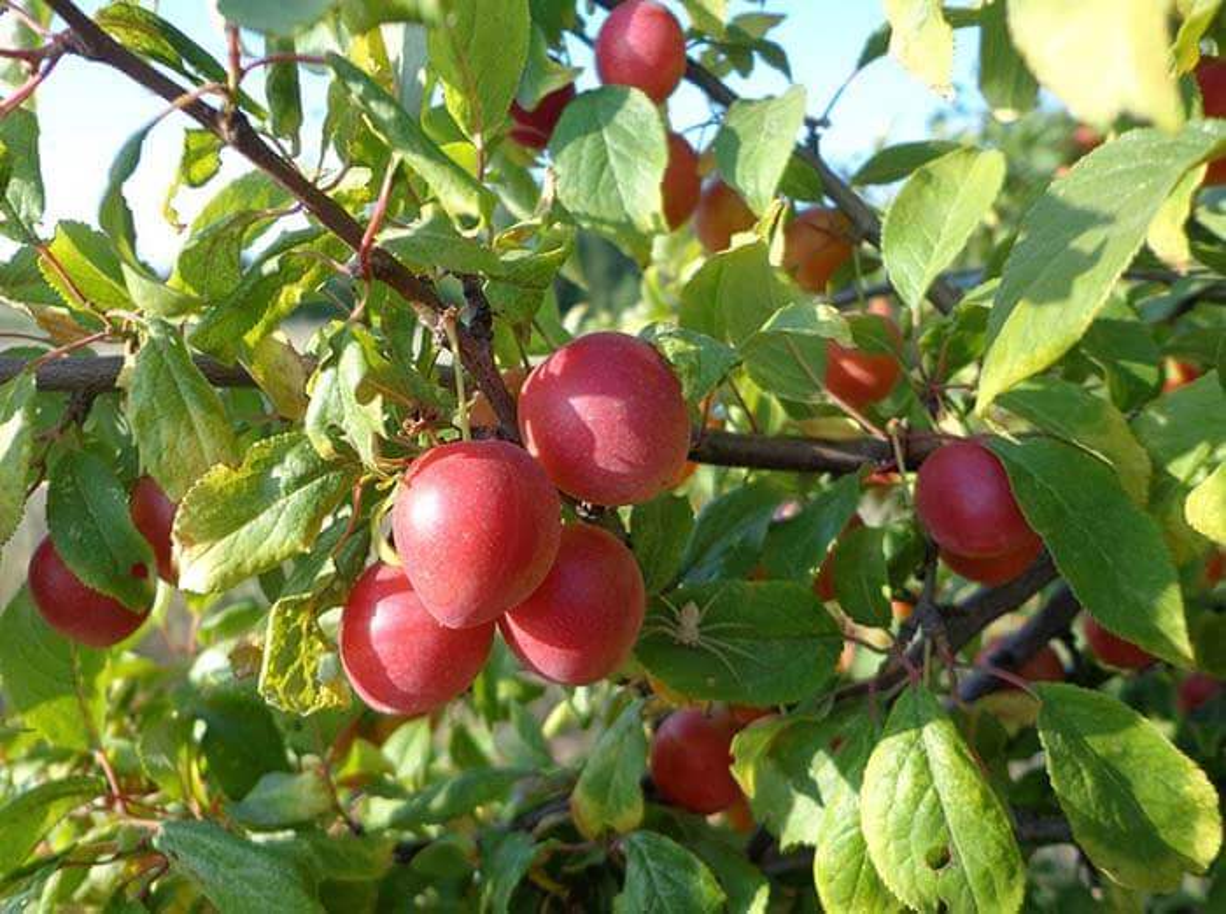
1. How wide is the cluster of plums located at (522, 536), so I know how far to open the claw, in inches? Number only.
1.9
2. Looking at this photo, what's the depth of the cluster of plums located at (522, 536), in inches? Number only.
12.9
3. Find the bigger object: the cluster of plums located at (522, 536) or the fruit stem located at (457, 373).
cluster of plums
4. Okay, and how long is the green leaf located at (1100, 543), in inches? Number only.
2.1
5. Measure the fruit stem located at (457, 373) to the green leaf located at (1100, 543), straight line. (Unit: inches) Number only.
5.0
